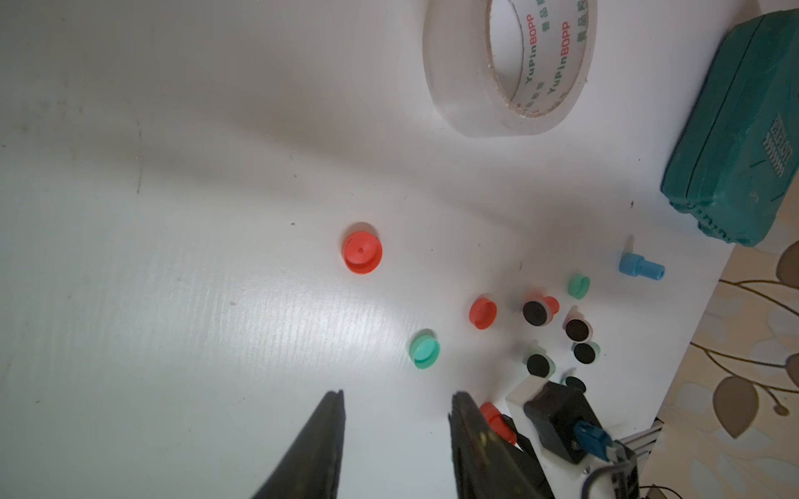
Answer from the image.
[INFO] depth at the loose red cap at (362, 253): 7.3 inches
[INFO] gripper centering move for the loose red cap at (362, 253): 1.0 inches to the left, 0.1 inches up
